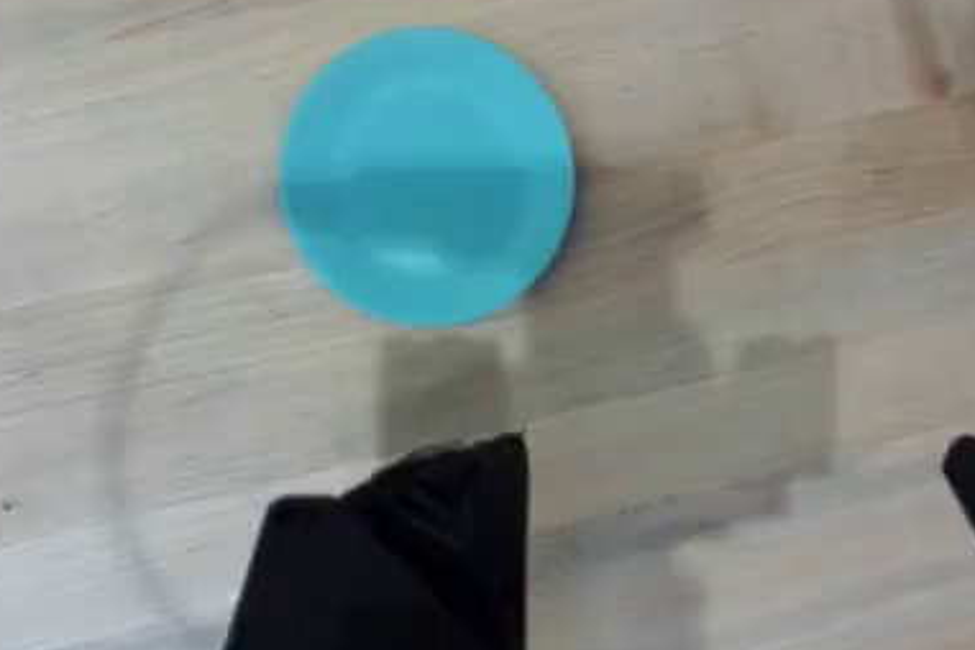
To grasp the teal plate, the gripper must open about 0.116 meters.
The depth of the teal plate is 0.371 meters.
